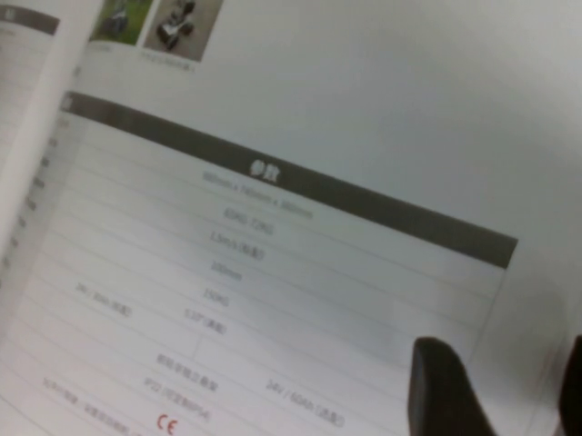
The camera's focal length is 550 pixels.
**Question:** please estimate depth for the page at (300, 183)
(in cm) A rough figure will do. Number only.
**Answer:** 15

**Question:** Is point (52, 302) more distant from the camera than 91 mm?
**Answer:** yes

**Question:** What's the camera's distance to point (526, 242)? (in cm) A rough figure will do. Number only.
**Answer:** 13

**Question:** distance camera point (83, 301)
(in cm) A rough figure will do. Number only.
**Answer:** 16

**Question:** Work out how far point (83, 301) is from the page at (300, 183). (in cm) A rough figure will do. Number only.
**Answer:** 7

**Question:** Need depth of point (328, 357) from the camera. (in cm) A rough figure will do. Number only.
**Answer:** 14

